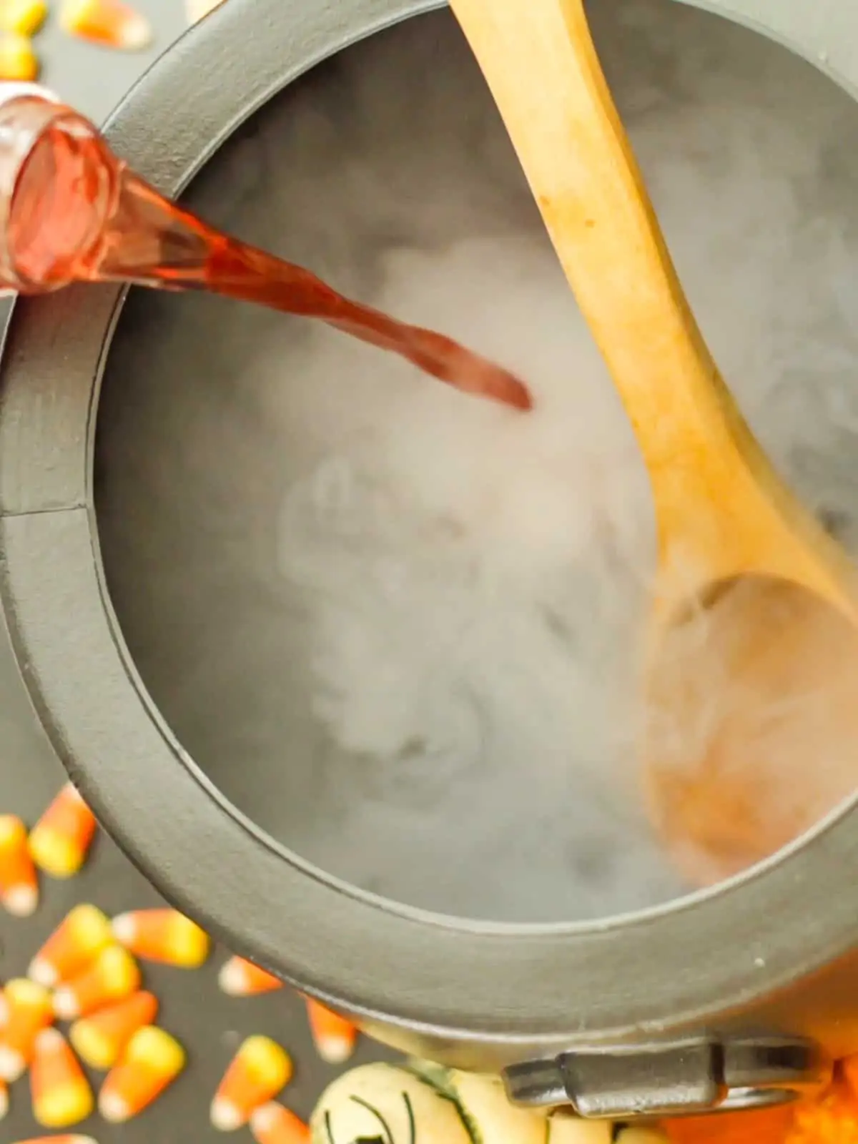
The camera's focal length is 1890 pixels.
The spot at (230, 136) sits 32.1 cm from the camera.
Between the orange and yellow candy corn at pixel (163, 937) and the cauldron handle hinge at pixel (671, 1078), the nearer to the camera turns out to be the cauldron handle hinge.
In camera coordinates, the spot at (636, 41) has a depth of 33.1 cm.
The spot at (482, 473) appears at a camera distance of 38.2 cm.
